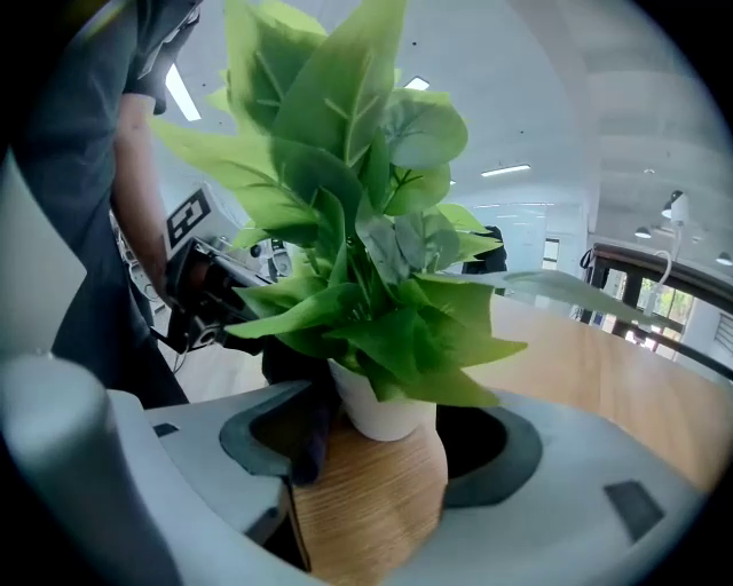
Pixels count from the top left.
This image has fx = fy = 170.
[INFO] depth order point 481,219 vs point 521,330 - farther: point 481,219
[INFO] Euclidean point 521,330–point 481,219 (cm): 581
